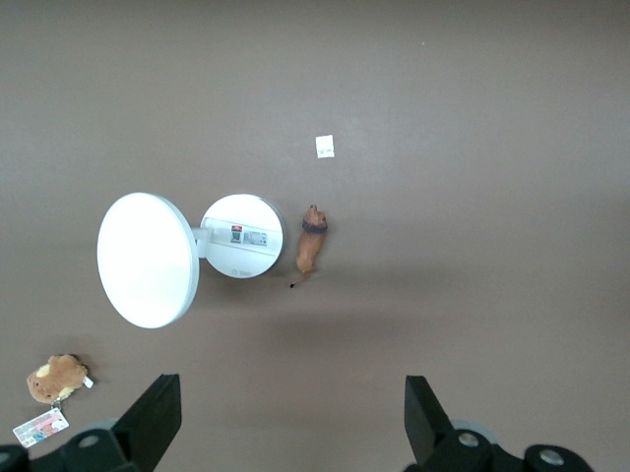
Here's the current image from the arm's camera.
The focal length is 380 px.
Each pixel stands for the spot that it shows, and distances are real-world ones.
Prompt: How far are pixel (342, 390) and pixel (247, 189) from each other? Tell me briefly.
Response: Somewhere around 33.9 centimetres.

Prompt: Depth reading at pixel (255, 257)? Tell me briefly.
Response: The camera is 53.8 centimetres from pixel (255, 257).

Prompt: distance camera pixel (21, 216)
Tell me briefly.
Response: Looks like 58.0 centimetres.

